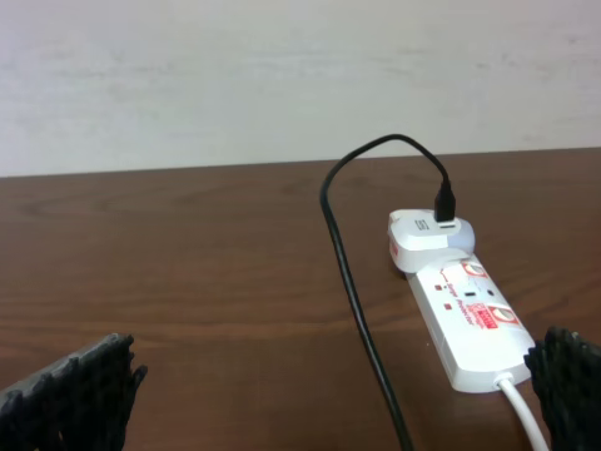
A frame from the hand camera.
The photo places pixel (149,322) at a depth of 0.35 meters.
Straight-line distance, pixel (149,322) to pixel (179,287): 0.05 meters.
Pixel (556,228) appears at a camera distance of 0.43 meters.
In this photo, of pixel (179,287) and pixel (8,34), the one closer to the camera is pixel (179,287).
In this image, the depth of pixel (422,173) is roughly 0.56 meters.
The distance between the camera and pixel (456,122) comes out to 0.58 meters.
